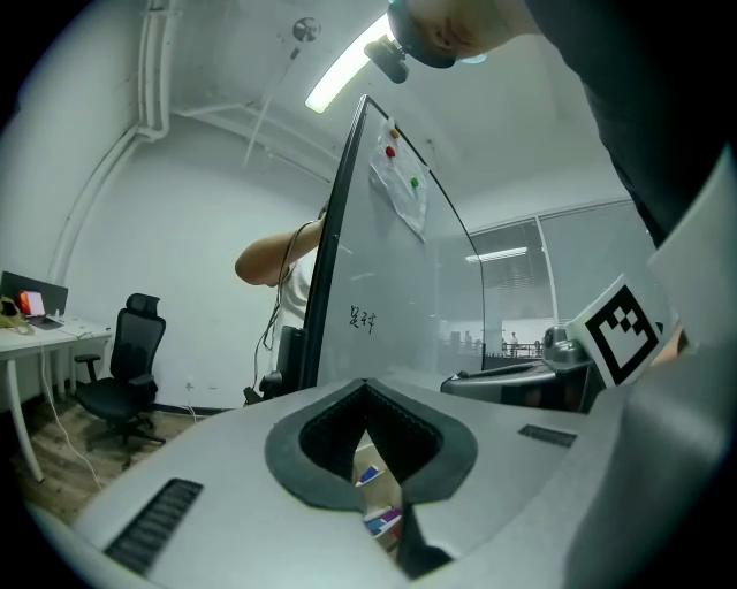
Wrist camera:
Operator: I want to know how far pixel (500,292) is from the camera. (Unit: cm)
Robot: about 161.9 centimeters
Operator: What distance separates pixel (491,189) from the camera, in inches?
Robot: about 68.4 inches
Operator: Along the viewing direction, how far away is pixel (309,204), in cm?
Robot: about 235.6 centimeters
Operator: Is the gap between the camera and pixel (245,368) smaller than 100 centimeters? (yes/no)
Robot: no
